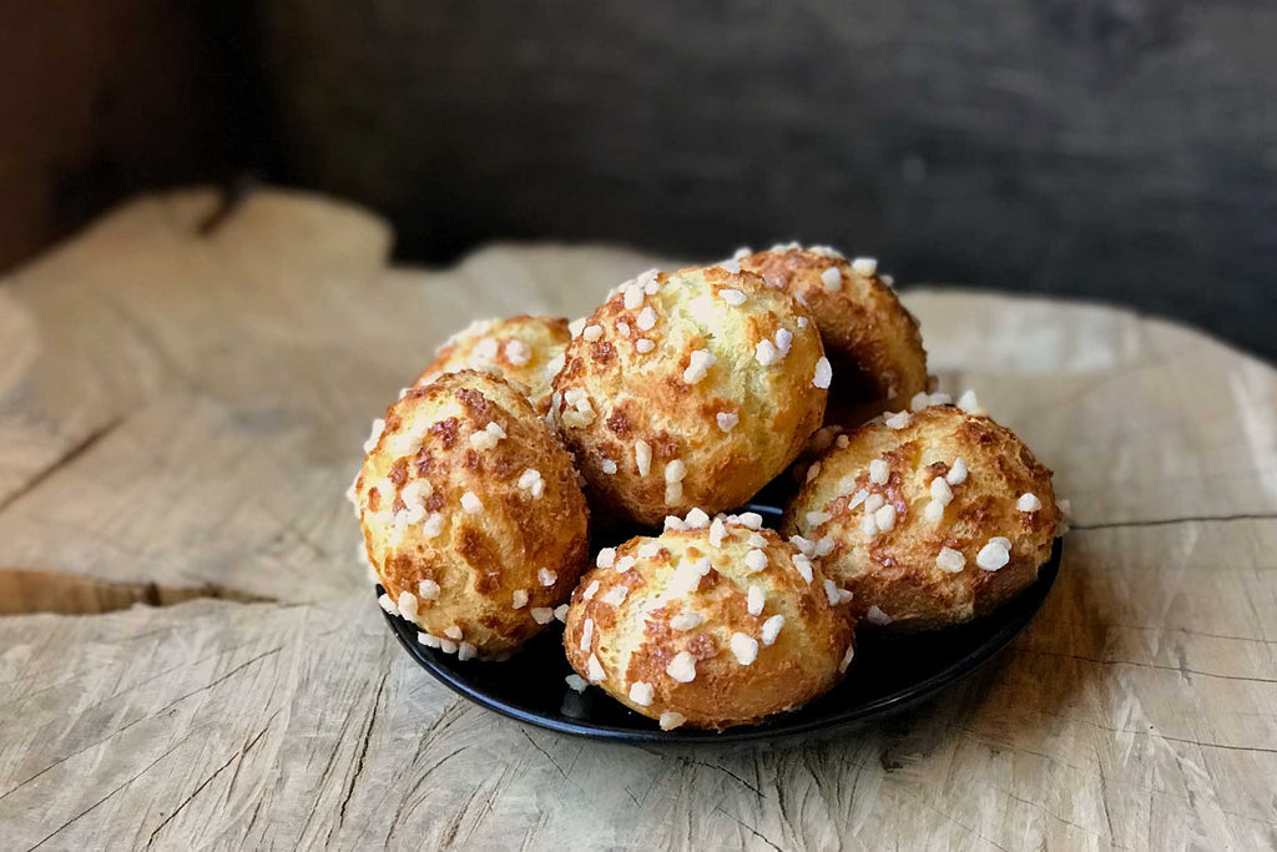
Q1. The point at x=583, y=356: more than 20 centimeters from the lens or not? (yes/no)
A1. yes

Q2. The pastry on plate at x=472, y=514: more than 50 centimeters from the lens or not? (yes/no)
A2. no

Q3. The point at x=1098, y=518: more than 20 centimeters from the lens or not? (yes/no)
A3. yes

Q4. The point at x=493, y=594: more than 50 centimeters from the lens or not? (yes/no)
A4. no

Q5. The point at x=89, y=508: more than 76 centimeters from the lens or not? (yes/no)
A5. no

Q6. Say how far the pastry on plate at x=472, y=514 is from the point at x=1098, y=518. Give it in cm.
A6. roughly 16.4 centimeters

